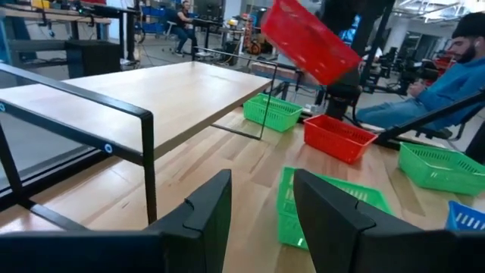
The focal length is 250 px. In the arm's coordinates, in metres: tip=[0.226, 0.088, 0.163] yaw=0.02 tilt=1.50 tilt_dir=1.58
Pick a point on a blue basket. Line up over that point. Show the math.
Blue basket: at (465, 217)
Spot straight below the gripper: below the picture
Error right in the picture ~ 0.348 m
Error up in the picture ~ 0.194 m
Picture right, in the arm's axes = (cos(yaw), sin(yaw)) = (cos(0.02), sin(0.02)) = (1.000, 0.020)
Picture up, in the arm's axes = (-sin(yaw), cos(yaw)) = (-0.020, 1.000)
Move = error right * picture right + error up * picture up = 0.348 * (1.000, 0.020) + 0.194 * (-0.020, 1.000) = (0.344, 0.201) m
New position = tip + move = (0.226, 0.088) + (0.344, 0.201) = (0.570, 0.289) m
Distance to move = sqrt(0.344**2 + 0.201**2) = 0.398 m
Lined up already (within 0.02 m)? 0.398 >= 0.02, so no
